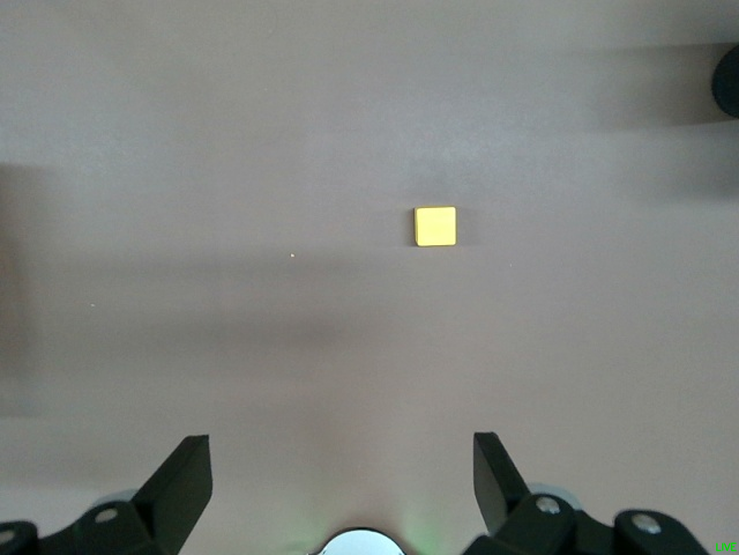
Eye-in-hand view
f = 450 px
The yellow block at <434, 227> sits 17.6 in from the gripper's fingertips.
